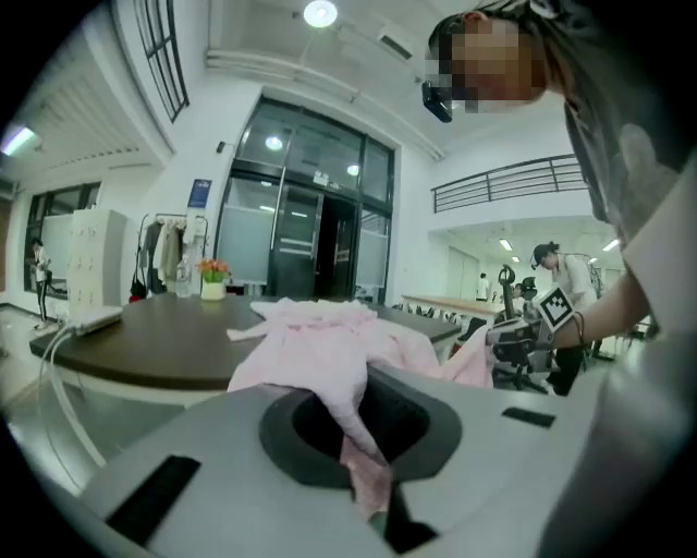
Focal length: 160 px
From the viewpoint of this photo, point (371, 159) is 3.556 meters away.
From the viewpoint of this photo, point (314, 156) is 2.863 meters away.
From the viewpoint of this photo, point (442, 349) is 0.531 meters away.
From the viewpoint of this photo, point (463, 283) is 5.501 meters away.
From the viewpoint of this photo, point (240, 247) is 2.403 meters away.
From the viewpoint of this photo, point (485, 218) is 2.872 meters away.
